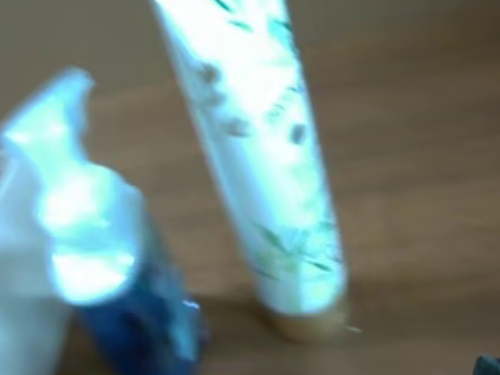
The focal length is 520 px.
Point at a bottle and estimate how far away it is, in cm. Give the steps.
Location: (116, 277)
Edges: (52, 270), (152, 222)
Size in pixels = √((152 − 52)² + (270 − 222)²) = 111 px
Real size ≈ 5.0 cm
Depth = focal length × real size ÷ size in pixels = 520 × 5.0 ÷ 111 = 23.4 cm
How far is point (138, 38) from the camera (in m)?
0.61
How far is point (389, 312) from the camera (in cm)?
29.5
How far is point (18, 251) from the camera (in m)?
0.31
